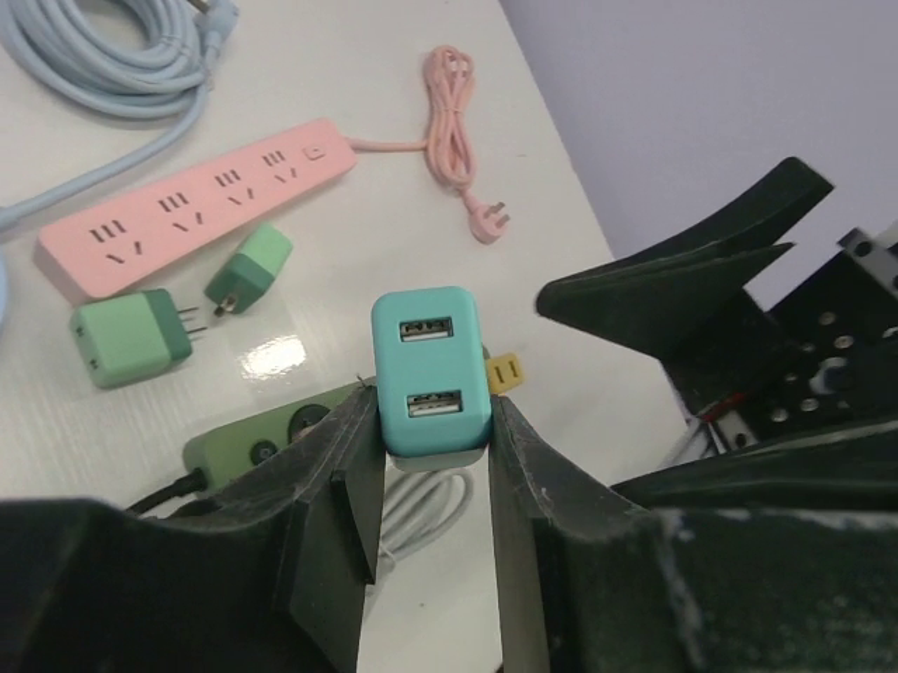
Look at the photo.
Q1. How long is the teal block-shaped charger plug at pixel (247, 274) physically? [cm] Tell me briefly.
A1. My estimate is 6.3 cm.

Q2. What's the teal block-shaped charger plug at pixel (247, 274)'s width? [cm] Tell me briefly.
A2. Somewhere near 2.6 cm.

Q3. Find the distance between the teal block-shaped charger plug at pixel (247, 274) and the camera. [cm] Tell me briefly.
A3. Its depth is about 31.8 cm.

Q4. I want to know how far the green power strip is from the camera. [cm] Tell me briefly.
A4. Around 29.1 cm.

